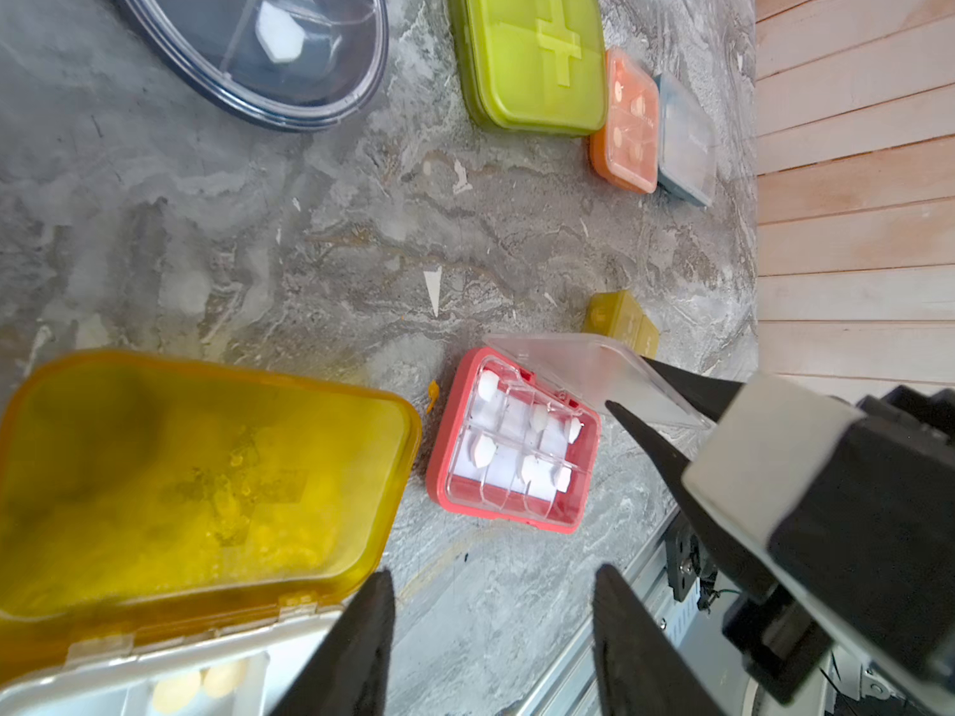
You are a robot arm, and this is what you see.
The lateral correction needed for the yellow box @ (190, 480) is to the left.
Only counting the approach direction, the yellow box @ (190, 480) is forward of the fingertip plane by 3.1 cm.
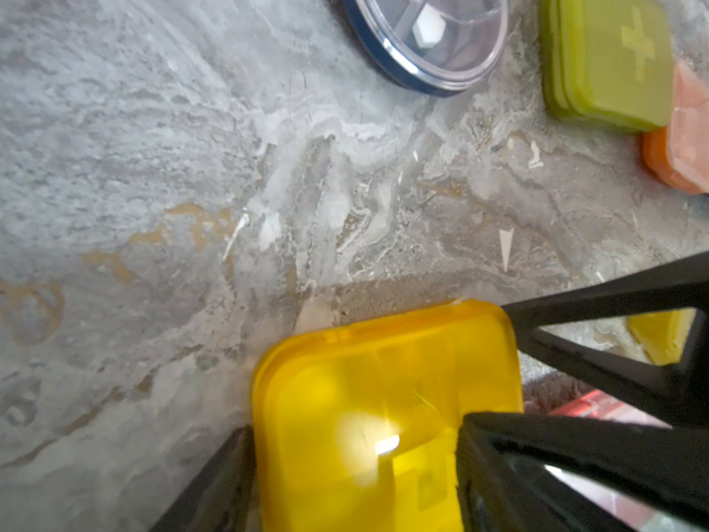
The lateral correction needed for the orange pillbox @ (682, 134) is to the right.
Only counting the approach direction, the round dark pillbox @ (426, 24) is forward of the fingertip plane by 6.8 cm.
